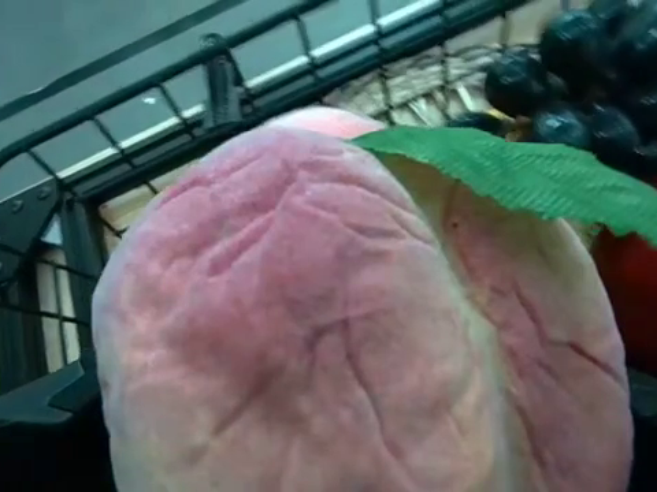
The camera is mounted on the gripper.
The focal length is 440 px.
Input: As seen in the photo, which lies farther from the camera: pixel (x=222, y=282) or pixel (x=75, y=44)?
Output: pixel (x=75, y=44)
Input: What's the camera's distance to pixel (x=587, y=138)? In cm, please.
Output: 15.5cm
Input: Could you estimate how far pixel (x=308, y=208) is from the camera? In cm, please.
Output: 6.2cm
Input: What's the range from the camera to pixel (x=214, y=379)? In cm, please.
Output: 5.7cm
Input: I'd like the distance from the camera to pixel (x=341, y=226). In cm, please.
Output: 6.1cm
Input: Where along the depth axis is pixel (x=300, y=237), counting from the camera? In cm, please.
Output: 6.1cm
